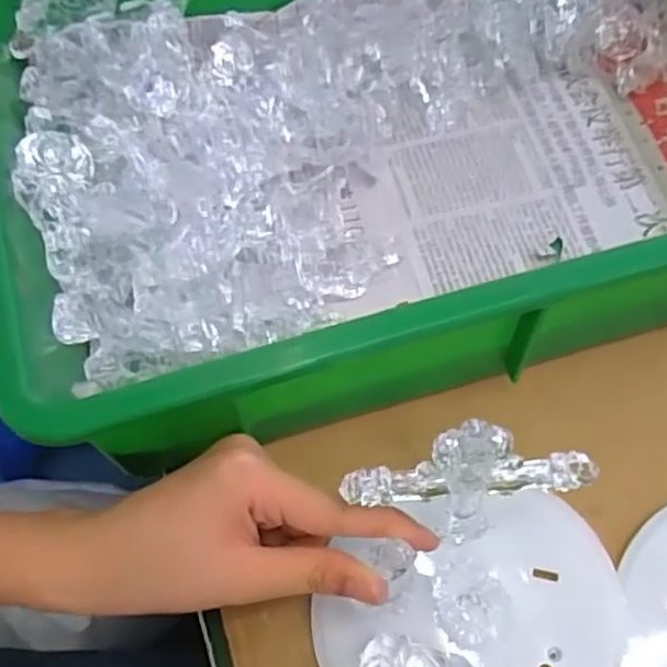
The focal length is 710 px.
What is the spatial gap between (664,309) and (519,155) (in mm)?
132

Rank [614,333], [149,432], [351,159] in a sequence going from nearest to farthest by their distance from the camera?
[149,432] < [614,333] < [351,159]

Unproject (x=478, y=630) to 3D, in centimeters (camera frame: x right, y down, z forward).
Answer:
(6.0, 12.2, 27.1)

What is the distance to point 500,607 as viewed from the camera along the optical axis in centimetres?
27.5

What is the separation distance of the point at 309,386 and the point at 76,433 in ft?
0.301

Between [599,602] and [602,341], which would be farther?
[602,341]

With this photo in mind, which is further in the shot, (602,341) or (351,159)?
(351,159)

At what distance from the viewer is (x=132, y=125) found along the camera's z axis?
1.209 feet

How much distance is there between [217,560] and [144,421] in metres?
0.058

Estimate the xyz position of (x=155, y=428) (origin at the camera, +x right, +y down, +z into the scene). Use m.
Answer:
(-0.069, 0.038, 0.277)

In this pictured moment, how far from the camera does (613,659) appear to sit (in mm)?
273

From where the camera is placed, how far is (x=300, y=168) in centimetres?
41.0

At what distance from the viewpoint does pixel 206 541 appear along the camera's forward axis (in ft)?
0.824

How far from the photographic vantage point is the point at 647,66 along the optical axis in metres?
0.437

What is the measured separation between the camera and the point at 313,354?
0.870 feet

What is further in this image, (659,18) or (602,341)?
(659,18)

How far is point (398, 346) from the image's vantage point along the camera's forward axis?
273mm

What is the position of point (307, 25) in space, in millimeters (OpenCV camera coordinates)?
(-13, -169, 429)

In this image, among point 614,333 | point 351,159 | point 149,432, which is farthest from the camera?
point 351,159

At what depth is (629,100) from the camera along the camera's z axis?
1.449 ft

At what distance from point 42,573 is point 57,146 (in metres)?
0.195

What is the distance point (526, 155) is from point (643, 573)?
0.248 meters

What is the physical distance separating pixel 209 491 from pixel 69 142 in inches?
7.44
